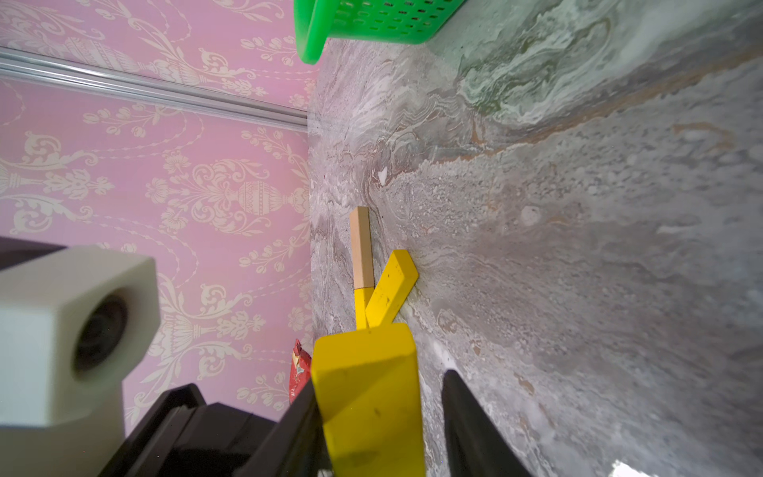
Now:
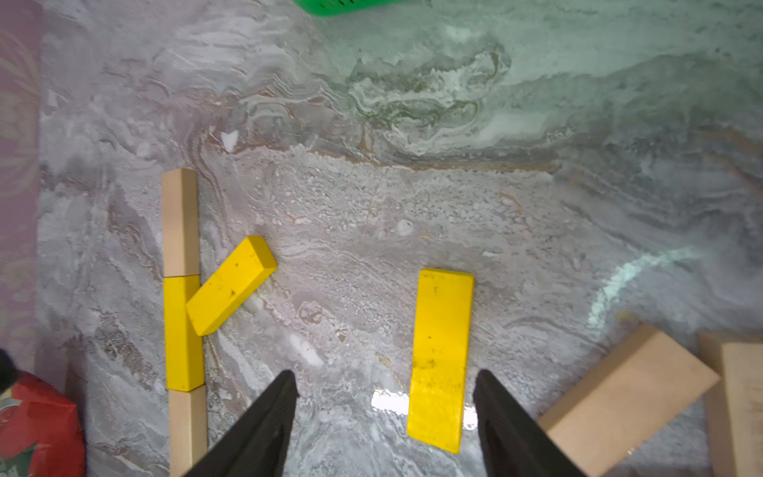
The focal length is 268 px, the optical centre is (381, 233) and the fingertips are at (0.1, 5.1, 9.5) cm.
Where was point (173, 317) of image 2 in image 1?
[359, 320]
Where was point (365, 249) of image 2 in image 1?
[489, 249]
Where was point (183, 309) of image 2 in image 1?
[364, 313]
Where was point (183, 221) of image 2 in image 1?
[360, 246]
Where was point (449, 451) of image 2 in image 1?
out of view
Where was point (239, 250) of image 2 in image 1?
[389, 263]
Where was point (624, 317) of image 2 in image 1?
out of view
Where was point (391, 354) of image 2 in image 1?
[533, 378]
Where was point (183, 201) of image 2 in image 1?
[360, 231]
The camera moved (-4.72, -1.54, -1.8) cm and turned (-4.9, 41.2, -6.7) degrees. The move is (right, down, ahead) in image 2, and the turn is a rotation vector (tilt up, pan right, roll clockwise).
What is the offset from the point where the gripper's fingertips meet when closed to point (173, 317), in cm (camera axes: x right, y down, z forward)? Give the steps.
Match in image 1: (359, 320)
Lens distortion: small
With the camera's turn undone = (359, 320) rotated by (4.9, -41.2, 6.7) degrees = (94, 308)
Disparity in x = 94 − 173 = -79 px
Pixels from centre = 94 − 381 = -287 px
Depth = (focal length × move right − pixels from centre × move ahead) ÷ disparity = (268 × (-4.72) − (-287) × (-1.8)) ÷ (-79) = (-1264.96 − 516.6) ÷ (-79) = -1781.56 ÷ (-79) = 22.6 cm
Right of the camera ≈ -17.6 cm
Down from the camera ≈ 6.6 cm
From the fingertips = (right, down, depth) − fingertips = (-17.6, 6.6, 22.6) − (0.1, 5.1, 9.5) = (-17.7, 1.5, 13.1) cm
Between the fingers? no
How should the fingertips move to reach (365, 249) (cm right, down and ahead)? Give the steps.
Match in image 1: (489, 249)
Lens distortion: small
With the camera's turn undone = (489, 249) rotated by (4.9, -41.2, 6.7) degrees = (287, 226)
Disparity in x = 287 − 365 = -78 px
Pixels from centre = 287 − 381 = -94 px
Depth = (focal length × move right − pixels from centre × move ahead) ÷ disparity = (268 × (-4.72) − (-94) × (-1.8)) ÷ (-78) = (-1264.96 − 169.2) ÷ (-78) = -1434.16 ÷ (-78) = 18.4 cm
Right of the camera = (x − centre x) × depth ÷ focal length = (365 − 381) × 18.4 ÷ 268 = -1.1 cm
Down from the camera = (y − centre y) × depth ÷ focal length = (249 − 233) × 18.4 ÷ 268 = 1.1 cm
From the fingertips = (right, down, depth) − fingertips = (-1.1, 1.1, 18.4) − (0.1, 5.1, 9.5) = (-1.2, -4.0, 8.9) cm
Between the fingers? no
